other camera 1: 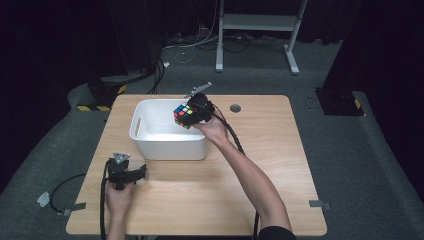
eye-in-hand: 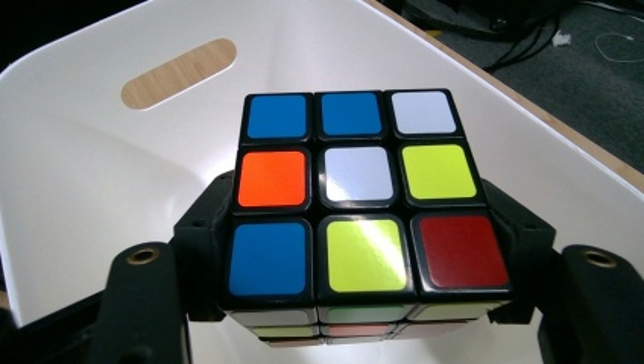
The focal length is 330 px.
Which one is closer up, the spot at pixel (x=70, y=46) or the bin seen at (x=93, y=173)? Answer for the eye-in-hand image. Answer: Closer: the spot at pixel (x=70, y=46)
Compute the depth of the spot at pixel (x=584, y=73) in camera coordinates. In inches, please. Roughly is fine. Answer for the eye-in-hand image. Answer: About 46 in.
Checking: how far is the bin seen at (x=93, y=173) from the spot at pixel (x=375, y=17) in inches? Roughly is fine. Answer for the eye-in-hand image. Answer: Just about 8 in.
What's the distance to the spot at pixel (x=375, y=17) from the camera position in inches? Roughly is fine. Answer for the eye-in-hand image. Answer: About 7 in from the camera.
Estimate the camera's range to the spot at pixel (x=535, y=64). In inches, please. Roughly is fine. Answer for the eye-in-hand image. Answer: Roughly 47 in.
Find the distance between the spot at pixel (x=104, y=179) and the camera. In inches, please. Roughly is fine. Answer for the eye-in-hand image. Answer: The camera is 8 in from the spot at pixel (x=104, y=179).
